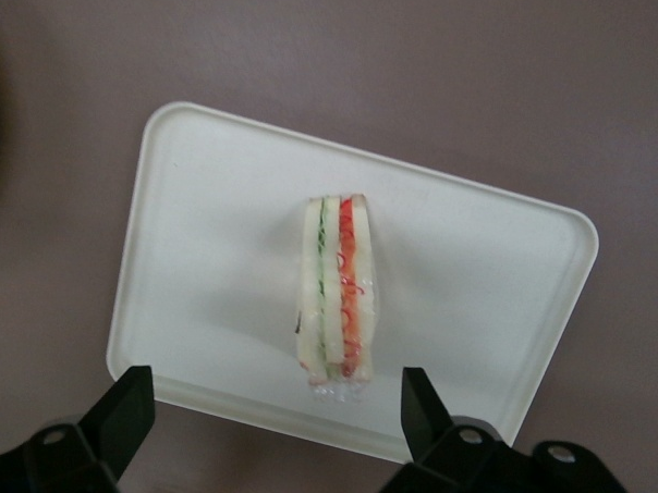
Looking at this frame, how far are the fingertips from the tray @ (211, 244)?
21.7 centimetres
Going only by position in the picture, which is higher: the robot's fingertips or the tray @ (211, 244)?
The tray @ (211, 244)
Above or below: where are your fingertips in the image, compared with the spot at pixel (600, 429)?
Above
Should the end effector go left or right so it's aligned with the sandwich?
Right
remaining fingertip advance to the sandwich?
13.8 centimetres
